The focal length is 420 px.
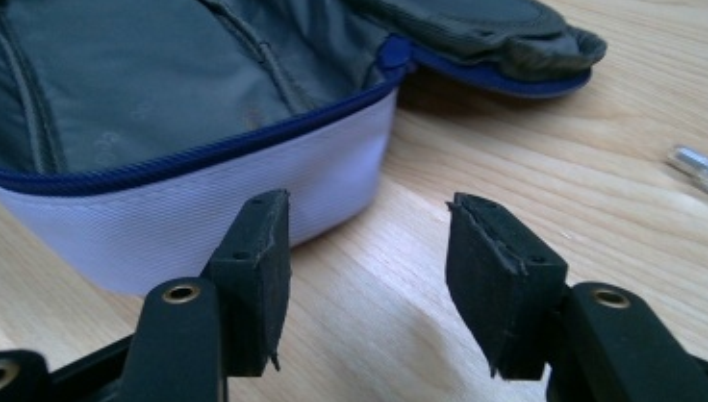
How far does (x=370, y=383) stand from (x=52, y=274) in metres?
0.103

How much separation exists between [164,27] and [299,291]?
0.147 m

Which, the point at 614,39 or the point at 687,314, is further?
the point at 614,39

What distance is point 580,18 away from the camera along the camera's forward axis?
208 mm

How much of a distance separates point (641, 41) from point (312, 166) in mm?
186

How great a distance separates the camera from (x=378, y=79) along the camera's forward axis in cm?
13.5

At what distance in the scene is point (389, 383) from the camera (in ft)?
0.359

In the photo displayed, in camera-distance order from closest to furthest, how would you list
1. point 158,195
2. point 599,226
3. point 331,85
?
point 158,195 → point 599,226 → point 331,85

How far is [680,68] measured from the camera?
187mm

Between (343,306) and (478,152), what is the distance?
7.7 centimetres

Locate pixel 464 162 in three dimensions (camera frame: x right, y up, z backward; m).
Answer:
(0.040, 0.014, -0.154)

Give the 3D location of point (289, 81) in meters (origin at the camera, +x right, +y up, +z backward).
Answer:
(-0.027, 0.049, -0.173)

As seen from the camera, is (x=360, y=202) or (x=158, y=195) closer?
(x=158, y=195)

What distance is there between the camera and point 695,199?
0.478 feet

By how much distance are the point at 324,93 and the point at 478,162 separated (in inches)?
2.52

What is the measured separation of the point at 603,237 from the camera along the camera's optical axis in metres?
0.136

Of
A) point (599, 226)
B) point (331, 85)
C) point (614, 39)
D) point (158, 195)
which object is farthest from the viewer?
point (614, 39)

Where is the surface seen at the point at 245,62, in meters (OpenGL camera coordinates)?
(-0.048, 0.061, -0.183)

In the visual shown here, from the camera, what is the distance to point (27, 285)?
123 mm

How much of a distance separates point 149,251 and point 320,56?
0.113 metres

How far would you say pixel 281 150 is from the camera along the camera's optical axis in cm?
8.8

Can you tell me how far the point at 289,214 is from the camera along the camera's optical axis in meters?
0.102
